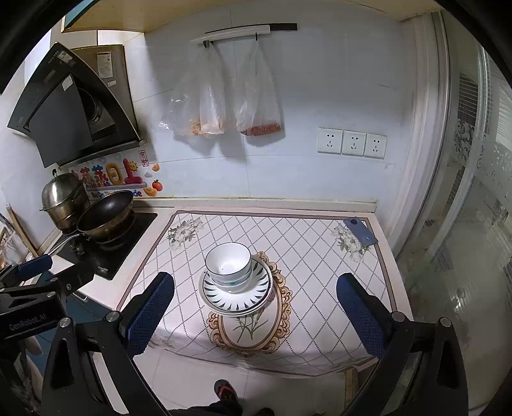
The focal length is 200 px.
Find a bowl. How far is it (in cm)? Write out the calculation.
Pixel: (228, 262)
Edge pixels: (206, 267), (250, 259)
Size in pixels = sqrt((250 - 206)^2 + (267 - 259)^2) = 45 px
Real size: about 11.4 cm
Depth = focal length * real size / size in pixels = 200 * 11.4 / 45 = 50.7 cm
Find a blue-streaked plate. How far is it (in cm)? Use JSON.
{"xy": [223, 302], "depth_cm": 48.2}
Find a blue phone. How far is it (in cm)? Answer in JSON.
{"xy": [354, 224], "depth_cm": 70.9}
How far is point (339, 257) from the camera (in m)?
0.600
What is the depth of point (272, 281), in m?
0.554
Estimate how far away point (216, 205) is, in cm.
86.1
